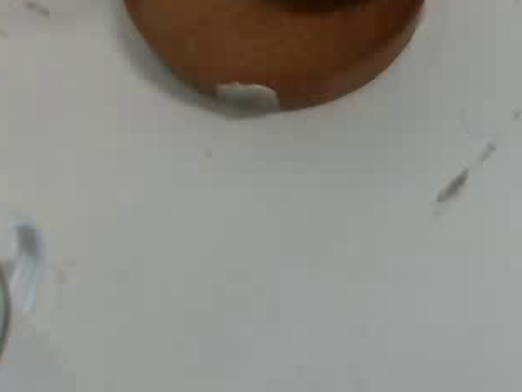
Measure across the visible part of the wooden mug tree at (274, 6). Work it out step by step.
Real span ≈ 13.8 cm
Endpoints: (127, 6), (421, 6)
Span in the image = 421 - 127 = 294 px
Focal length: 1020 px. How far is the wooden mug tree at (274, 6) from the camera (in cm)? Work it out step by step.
Distance from the camera = focal length · real span / span in the image = 1020 · 13.8 / 294 = 47.9 cm
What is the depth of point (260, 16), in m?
0.49
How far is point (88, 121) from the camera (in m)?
0.48
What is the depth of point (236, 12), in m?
0.49
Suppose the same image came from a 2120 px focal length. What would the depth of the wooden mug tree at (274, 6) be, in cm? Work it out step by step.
Distance from the camera = focal length · real span / span in the image = 2120 · 13.8 / 294 = 99.5 cm
